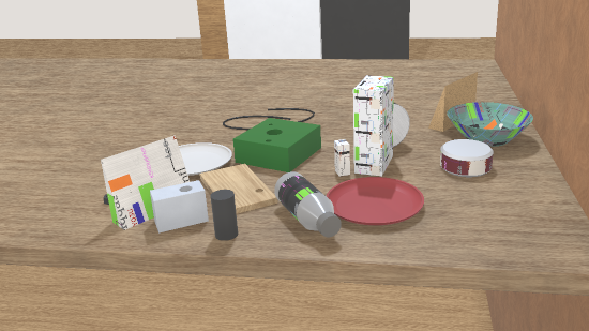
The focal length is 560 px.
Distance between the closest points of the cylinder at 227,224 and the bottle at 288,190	72mm
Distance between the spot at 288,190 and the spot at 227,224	98mm
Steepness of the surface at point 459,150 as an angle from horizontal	1°
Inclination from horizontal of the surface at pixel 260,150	90°
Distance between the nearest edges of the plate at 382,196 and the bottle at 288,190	8mm
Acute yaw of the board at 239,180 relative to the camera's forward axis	23°
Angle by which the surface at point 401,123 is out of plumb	0°
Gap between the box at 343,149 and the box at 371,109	8mm
